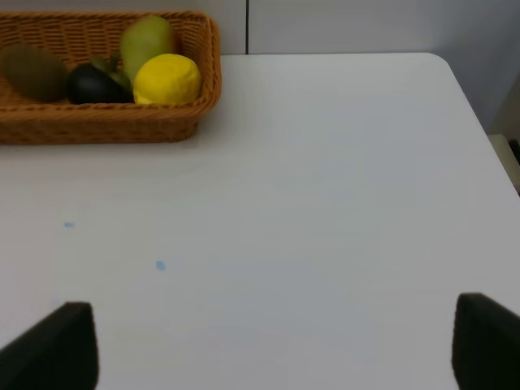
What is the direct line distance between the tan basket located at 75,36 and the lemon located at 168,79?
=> around 0.184 meters
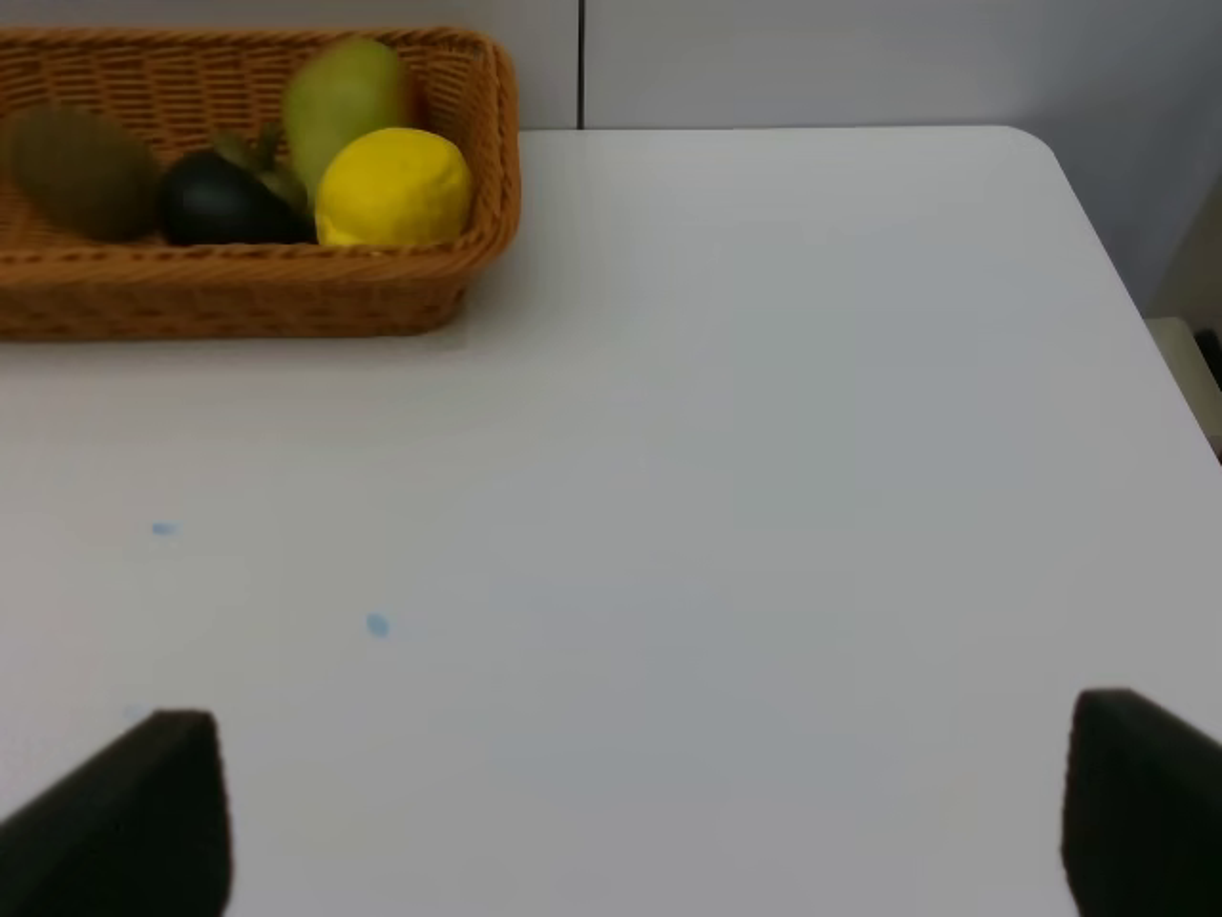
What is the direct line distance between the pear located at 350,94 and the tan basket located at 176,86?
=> around 0.125 meters
